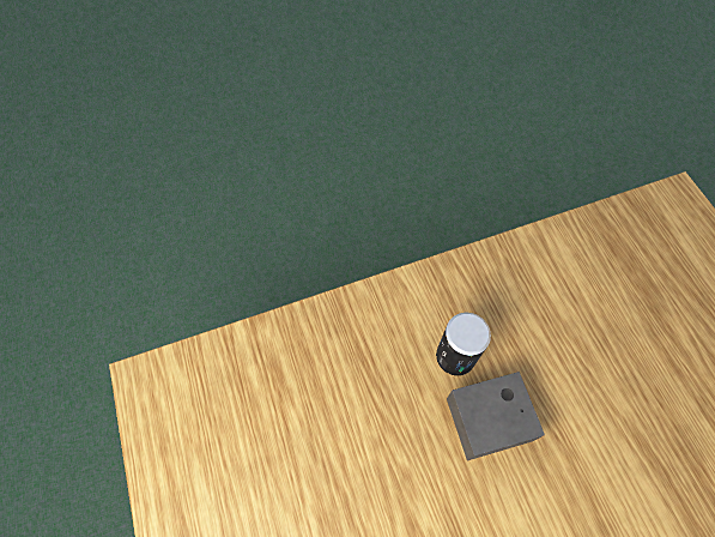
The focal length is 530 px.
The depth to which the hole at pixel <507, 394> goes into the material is 11 mm.
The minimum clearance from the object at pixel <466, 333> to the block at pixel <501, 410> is 28 mm.
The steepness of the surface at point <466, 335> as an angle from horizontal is 0 deg.
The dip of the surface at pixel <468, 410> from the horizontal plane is 0 deg.
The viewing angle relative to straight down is 26 deg.
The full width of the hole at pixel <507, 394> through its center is 19 mm.
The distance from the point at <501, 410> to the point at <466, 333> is 127 mm.
